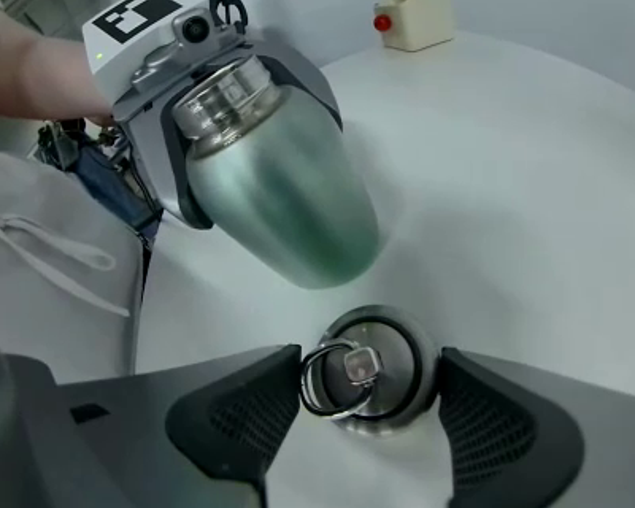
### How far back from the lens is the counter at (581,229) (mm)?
roughly 91 mm

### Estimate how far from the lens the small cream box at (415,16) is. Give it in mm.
roughly 256 mm

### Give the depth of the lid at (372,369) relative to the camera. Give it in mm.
roughly 79 mm

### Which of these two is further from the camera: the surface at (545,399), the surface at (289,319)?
the surface at (289,319)

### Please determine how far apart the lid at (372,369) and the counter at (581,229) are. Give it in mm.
roughly 152 mm

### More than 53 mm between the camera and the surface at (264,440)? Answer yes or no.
yes

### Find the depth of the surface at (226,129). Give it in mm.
roughly 78 mm

